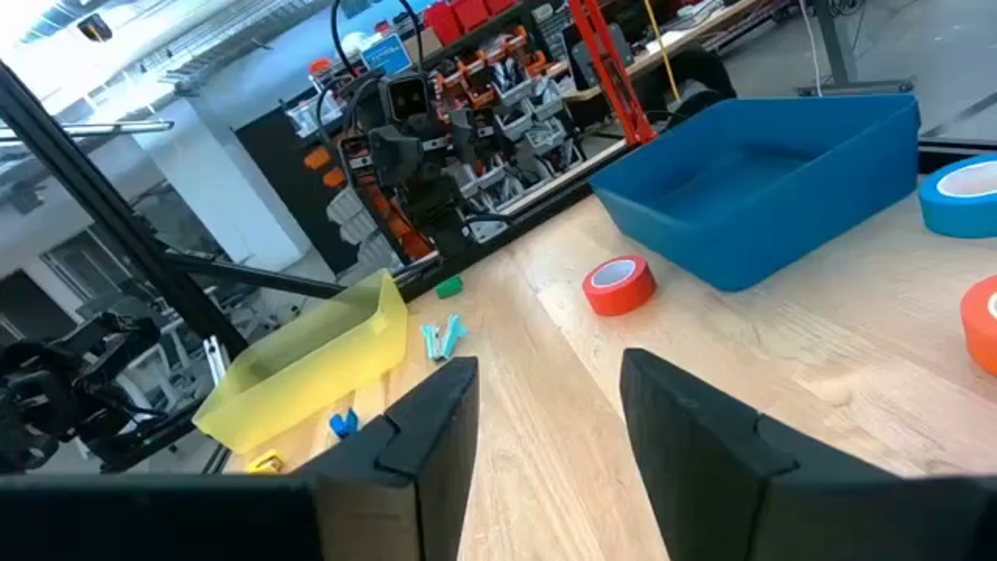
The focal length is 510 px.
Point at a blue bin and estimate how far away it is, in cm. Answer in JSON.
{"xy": [829, 172], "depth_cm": 34.9}
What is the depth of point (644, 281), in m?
0.432
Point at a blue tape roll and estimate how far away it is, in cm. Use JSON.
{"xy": [960, 186], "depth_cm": 32.2}
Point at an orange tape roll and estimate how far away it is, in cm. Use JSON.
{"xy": [617, 285], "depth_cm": 43.1}
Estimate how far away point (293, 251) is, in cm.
473.1
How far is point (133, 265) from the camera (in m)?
0.681
